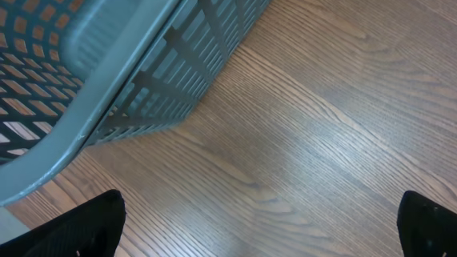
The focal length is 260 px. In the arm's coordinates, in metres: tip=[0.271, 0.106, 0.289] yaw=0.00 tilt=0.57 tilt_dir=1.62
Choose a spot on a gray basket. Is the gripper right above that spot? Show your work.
Gray basket: pixel (130, 28)
Where the gripper would land: (262, 159)
Offset right in the picture ≈ -0.069 m
Offset up in the picture ≈ 0.084 m
Picture right, in the arm's axes = (cos(yaw), sin(yaw)) = (cos(0.00), sin(0.00)) = (1.000, 0.000)
Picture up, in the arm's axes = (-sin(yaw), cos(yaw)) = (0.000, 1.000)
Move = offset right × picture right + offset up × picture up = -0.069 × (1.000, 0.000) + 0.084 × (0.000, 1.000) = (-0.069, 0.084) m
Target = tip + move = (0.271, 0.106) + (-0.069, 0.084) = (0.202, 0.190) m
Distance to move = √((-0.069)² + 0.084²) = 0.109 m
Lined up (within 0.02 m)? 0.109 ≥ 0.02, so no
